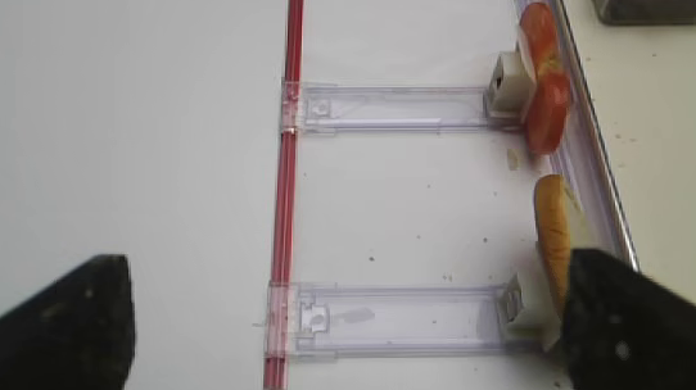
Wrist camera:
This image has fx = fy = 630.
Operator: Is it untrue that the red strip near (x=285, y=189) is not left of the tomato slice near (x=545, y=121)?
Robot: yes
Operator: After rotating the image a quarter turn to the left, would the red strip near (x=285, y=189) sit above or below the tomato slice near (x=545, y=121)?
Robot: below
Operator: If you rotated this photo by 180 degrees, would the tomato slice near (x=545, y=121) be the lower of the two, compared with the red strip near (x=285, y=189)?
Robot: yes
